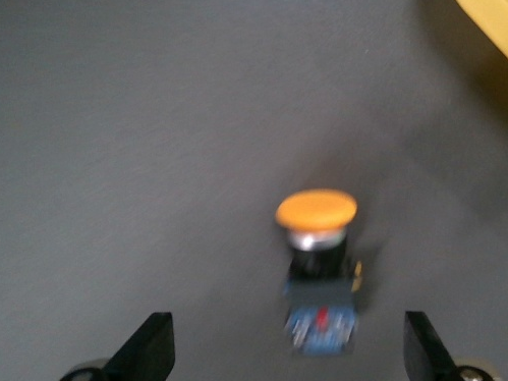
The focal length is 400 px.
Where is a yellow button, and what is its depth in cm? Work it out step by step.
Position in the image: (317, 210)
Edge pixels: (277, 210), (355, 210)
Apparent size = 355 - 277 = 78 px
Actual size ≈ 3.9 cm
Depth = focal length * actual size / apparent size = 400 * 3.9 / 78 = 20.0 cm
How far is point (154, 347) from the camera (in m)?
0.133
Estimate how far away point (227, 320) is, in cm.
22.7
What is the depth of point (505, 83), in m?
0.199
